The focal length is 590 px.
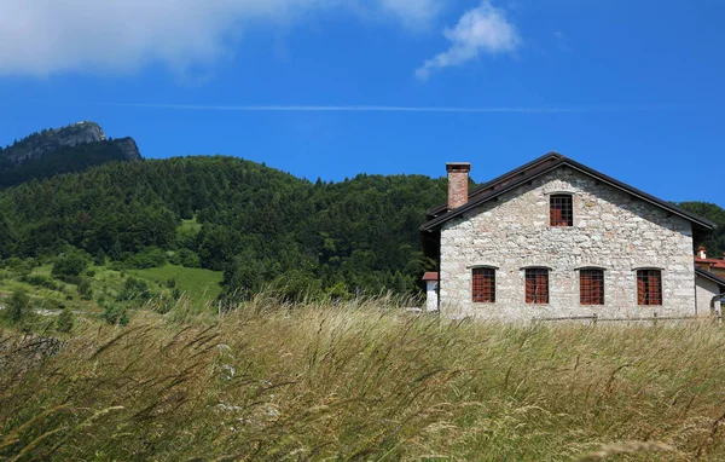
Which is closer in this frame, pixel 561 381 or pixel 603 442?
pixel 603 442

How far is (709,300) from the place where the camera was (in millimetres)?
23125

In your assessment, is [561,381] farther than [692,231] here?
No

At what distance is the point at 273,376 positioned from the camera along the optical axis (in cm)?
405

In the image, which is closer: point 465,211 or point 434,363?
point 434,363

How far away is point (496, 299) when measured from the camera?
2180 cm

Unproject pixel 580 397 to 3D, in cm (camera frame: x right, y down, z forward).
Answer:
(157, 119, 428)

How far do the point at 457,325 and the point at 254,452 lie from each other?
12.7ft

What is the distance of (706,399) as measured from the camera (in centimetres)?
484

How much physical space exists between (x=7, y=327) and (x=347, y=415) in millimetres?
2757

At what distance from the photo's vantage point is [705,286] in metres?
23.6

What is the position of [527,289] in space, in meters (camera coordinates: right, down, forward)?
(6.06, 2.15, 21.84)

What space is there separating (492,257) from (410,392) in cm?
1913

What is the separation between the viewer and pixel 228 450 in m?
2.68

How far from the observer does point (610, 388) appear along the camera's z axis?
4.20 m

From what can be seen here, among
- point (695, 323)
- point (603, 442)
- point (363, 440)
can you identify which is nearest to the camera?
point (363, 440)

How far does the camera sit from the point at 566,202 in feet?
72.7

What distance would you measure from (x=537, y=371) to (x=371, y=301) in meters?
3.48

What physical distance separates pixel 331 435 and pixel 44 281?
3382 mm

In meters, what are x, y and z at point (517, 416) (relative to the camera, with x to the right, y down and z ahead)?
(1.04, 1.24, 3.97)

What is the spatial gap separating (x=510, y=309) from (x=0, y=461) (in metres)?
20.6

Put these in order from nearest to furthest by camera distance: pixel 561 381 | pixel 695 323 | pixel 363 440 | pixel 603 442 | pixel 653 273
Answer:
1. pixel 363 440
2. pixel 603 442
3. pixel 561 381
4. pixel 695 323
5. pixel 653 273

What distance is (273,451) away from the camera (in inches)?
102
